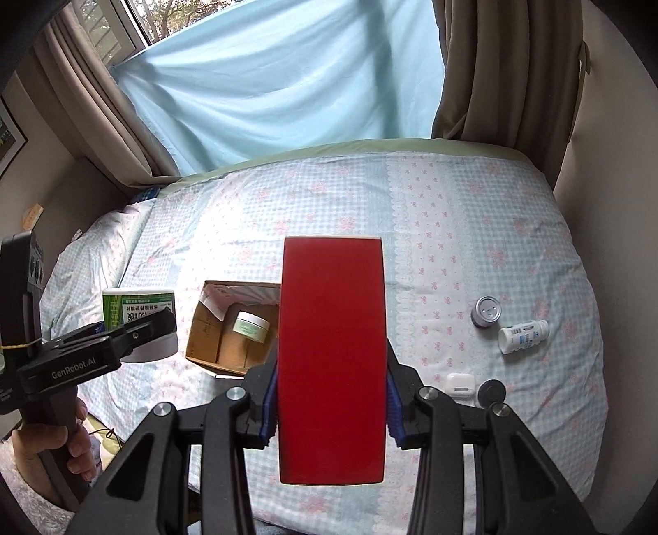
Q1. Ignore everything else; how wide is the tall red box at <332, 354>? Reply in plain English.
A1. Looks like 40 mm.

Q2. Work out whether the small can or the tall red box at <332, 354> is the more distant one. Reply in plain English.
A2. The small can is further.

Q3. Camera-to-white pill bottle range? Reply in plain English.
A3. Estimated at 333 mm.

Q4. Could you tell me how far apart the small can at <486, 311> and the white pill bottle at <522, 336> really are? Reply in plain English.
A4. Around 84 mm.

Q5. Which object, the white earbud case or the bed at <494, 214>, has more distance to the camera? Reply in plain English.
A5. The more distant is the bed.

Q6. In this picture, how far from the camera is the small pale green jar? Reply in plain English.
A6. Estimated at 453 mm.

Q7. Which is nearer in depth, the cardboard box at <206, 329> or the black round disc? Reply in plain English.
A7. The black round disc is nearer.

